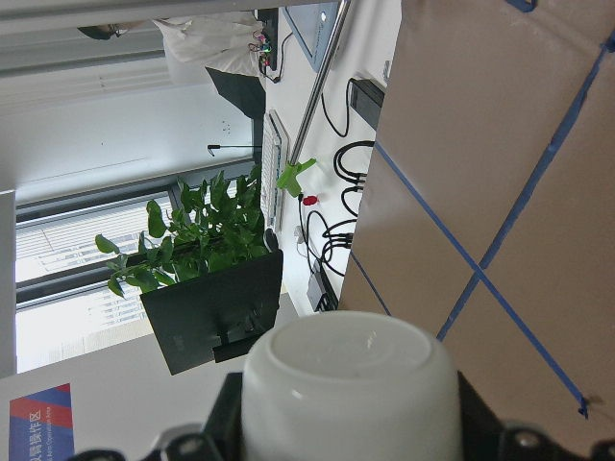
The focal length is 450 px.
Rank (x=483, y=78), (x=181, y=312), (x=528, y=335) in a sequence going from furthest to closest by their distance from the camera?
(x=181, y=312)
(x=528, y=335)
(x=483, y=78)

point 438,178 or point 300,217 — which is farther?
point 300,217

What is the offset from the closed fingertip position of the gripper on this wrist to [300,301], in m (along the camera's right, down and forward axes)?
(-0.043, 0.178, 1.333)

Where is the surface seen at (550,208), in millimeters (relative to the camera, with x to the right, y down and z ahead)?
(204, -18, 378)

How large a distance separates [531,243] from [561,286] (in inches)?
1.77

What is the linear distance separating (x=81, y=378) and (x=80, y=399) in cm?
11.5

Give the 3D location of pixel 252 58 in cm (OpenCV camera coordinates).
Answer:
(-19.7, -59.4, 153.8)

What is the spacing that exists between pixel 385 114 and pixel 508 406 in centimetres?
37.7

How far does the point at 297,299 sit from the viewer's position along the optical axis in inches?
59.65

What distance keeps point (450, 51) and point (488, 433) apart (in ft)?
1.35

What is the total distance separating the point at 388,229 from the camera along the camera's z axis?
651 mm

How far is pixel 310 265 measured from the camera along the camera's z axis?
1.28 meters

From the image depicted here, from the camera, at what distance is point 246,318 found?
1153 mm

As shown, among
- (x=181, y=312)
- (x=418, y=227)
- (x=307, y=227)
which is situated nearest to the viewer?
(x=418, y=227)

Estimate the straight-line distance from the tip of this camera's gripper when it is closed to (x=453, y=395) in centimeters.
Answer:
5.4

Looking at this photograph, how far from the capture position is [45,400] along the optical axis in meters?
2.33

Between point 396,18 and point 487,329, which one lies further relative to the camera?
point 396,18

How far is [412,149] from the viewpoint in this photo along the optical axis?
54.5cm

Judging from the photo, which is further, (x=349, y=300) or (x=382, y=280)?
(x=349, y=300)

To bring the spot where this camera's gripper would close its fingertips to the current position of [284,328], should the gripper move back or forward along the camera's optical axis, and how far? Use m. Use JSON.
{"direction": "back", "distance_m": 0.029}

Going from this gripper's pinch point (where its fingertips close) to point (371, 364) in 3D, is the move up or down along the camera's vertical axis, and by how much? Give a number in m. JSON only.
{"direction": "up", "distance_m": 0.023}

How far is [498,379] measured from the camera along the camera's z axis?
1.649ft

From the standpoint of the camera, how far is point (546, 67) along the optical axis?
34.8cm

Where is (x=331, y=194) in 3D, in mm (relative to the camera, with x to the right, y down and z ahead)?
(49, -83, 1023)

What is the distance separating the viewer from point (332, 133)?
933 mm

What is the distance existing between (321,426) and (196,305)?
0.95 meters

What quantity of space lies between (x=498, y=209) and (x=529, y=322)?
114 millimetres
